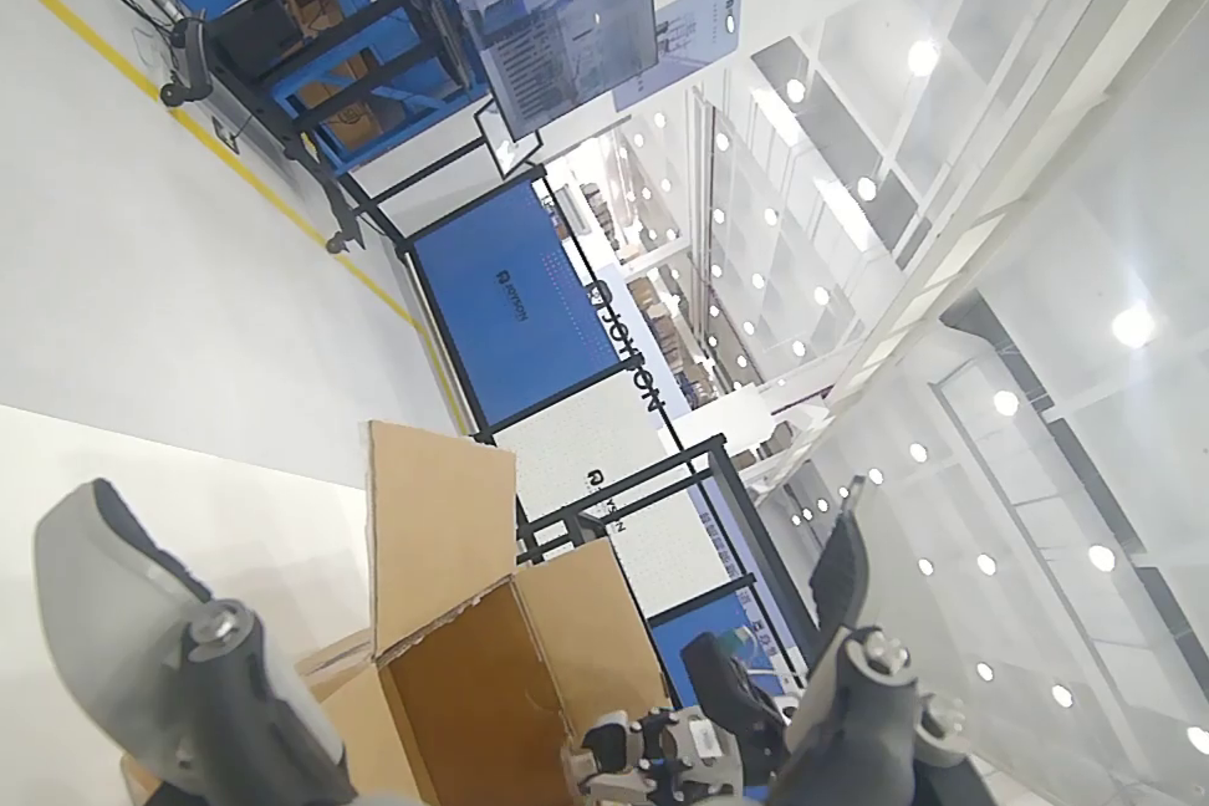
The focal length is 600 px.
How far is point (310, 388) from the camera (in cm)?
204.9
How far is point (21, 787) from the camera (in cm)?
25.9
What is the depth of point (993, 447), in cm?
536.5
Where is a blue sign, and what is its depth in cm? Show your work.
Location: (513, 304)
Endpoints: (447, 330), (573, 271)
Span in the image = √((573 − 447)² + (330 − 271)²) = 139 px
True span ≈ 85.7 cm
Distance from the camera = focal length × true span / span in the image = 600 × 85.7 / 139 = 369.9 cm
